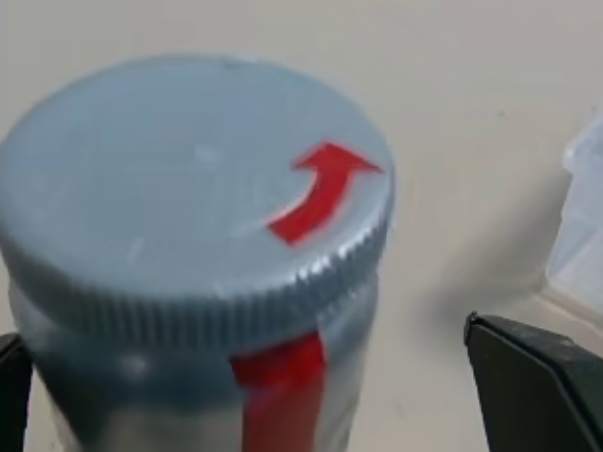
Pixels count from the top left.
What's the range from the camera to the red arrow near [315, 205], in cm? It's roughly 9.6 cm from the lens.
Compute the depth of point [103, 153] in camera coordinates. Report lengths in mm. 100 mm.
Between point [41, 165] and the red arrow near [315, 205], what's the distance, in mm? I get 36 mm.
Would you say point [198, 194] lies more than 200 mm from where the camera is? No
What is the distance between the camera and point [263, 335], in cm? I'd estimate 9.1 cm.
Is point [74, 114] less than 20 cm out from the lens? Yes
